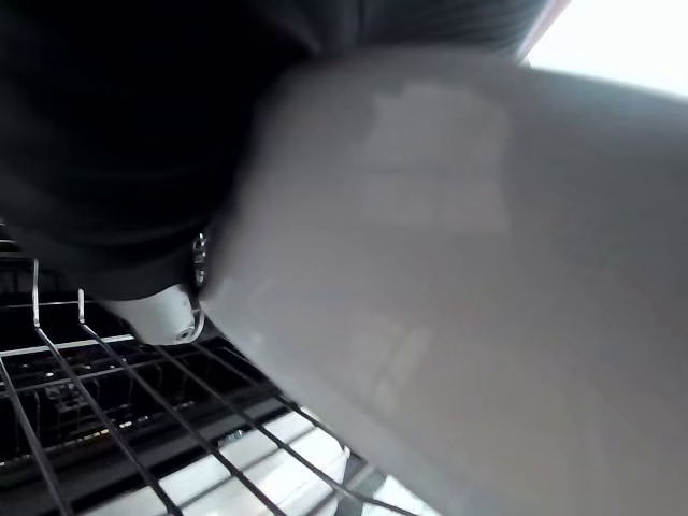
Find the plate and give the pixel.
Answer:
(484, 280)

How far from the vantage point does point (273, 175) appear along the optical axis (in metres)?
0.061

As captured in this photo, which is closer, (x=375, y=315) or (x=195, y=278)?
(x=375, y=315)

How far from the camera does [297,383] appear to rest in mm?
63

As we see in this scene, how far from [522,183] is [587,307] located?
0.060 ft

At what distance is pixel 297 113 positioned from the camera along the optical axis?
0.058m

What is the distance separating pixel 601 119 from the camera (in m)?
0.042

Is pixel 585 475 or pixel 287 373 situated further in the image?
pixel 287 373

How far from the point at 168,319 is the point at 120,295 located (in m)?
0.014

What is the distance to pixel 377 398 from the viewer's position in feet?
0.178

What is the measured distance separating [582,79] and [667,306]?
29 millimetres

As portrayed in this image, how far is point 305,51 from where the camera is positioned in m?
0.056

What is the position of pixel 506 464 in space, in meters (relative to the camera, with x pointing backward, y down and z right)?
(-0.046, 0.026, 0.024)

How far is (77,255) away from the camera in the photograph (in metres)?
0.062

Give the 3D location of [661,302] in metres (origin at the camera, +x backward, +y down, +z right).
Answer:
(-0.040, 0.003, 0.040)

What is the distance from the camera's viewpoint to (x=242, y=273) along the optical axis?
0.222 feet
